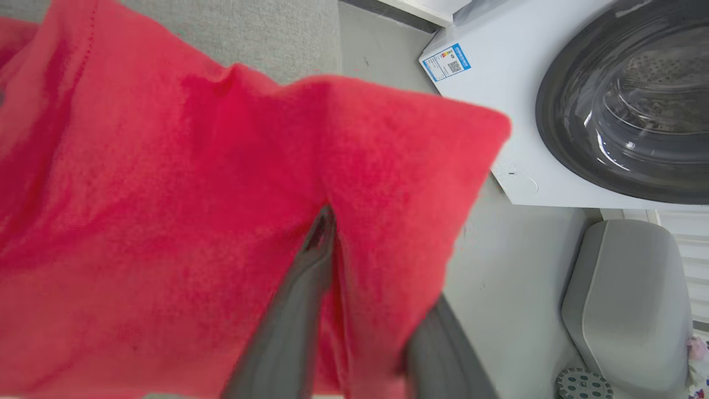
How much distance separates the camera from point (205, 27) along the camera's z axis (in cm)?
15.0

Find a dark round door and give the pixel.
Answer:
(626, 99)

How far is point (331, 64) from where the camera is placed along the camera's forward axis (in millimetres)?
208

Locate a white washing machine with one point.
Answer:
[526, 159]

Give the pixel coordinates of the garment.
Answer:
[166,194]

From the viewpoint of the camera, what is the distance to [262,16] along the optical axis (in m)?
0.172

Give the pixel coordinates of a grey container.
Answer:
[626, 299]
